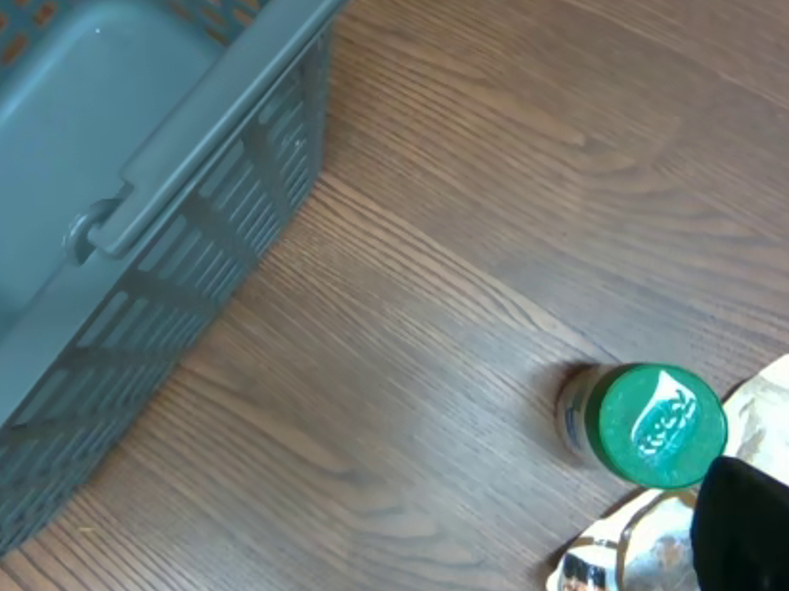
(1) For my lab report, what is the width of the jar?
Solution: Roughly 2.5 in.
